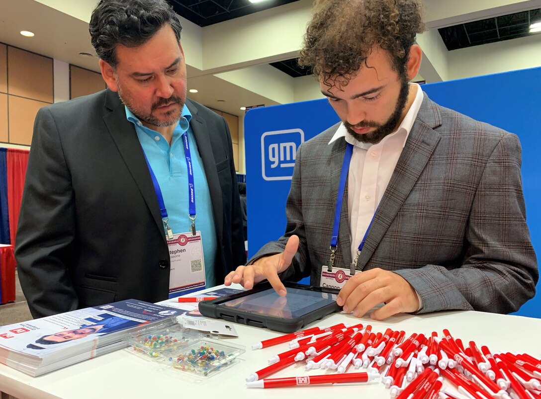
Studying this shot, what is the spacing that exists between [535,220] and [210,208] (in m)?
1.33

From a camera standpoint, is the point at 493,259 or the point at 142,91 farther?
the point at 142,91

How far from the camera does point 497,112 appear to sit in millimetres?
1732

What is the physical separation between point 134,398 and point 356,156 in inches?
37.6

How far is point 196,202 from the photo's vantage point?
1630 millimetres

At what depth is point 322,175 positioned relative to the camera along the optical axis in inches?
53.4

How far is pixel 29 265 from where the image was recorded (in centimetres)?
135

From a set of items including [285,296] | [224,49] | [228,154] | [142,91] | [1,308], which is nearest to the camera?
[285,296]

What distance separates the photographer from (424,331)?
83 centimetres

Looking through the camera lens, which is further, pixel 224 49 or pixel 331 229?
pixel 224 49

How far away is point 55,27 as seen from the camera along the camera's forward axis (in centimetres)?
584

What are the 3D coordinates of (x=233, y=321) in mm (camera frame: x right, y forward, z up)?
(-83, 914, -275)

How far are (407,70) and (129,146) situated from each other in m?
1.00

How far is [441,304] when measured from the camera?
0.92m

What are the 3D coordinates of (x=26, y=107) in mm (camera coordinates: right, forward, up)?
(-4155, 6918, 1567)

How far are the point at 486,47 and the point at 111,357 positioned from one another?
9.14m

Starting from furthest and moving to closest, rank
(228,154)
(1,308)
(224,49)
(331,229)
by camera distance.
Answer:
(224,49) → (1,308) → (228,154) → (331,229)

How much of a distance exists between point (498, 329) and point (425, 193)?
418 mm

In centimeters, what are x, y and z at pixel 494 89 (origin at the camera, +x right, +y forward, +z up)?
(96, 173, 47)

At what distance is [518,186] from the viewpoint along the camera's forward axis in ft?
3.48

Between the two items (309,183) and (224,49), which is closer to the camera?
(309,183)

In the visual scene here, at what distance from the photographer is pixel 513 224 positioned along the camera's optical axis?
103cm

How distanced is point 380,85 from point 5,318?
4567mm
